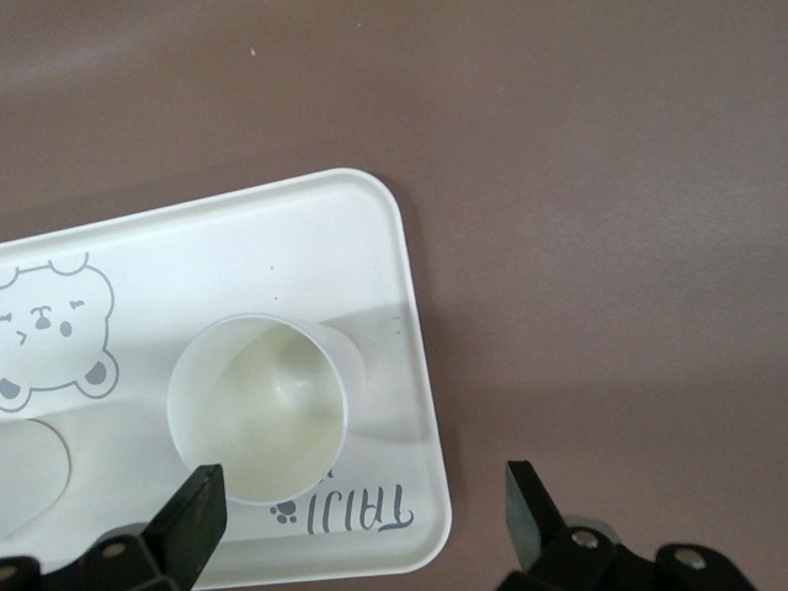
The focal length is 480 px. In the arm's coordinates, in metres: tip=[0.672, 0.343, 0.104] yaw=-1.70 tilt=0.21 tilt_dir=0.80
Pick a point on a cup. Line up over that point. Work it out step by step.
Cup: pixel (264, 384)
Going straight down, the gripper lands at: (407, 405)
Gap right in the picture ≈ -0.084 m
Gap up in the picture ≈ 0.011 m
Picture right, in the arm's axes = (cos(yaw), sin(yaw)) = (cos(-1.70), sin(-1.70)) = (-0.129, -0.992)
Picture up, in the arm's axes = (-sin(yaw), cos(yaw)) = (0.992, -0.129)
Move = gap right · picture right + gap up · picture up = -0.084 · (-0.129, -0.992) + 0.011 · (0.992, -0.129) = (0.022, 0.082) m
New position = tip + move = (0.672, 0.343) + (0.022, 0.082) = (0.694, 0.425) m
Distance to move = √(0.022² + 0.082²) = 0.085 m
Lined up before the move (within 0.02 m)? 0.085 ≥ 0.02, so no
